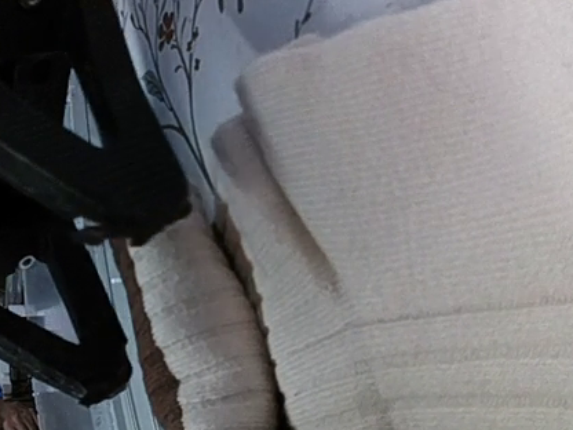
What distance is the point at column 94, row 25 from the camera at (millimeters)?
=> 93 mm from the camera.
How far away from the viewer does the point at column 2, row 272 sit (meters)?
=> Around 0.124 m.
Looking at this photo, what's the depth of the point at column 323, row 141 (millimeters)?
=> I'd say 76 mm.
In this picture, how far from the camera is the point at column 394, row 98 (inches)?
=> Maybe 2.6 in.
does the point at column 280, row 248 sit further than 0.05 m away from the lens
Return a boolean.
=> True
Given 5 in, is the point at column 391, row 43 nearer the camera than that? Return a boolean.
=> True
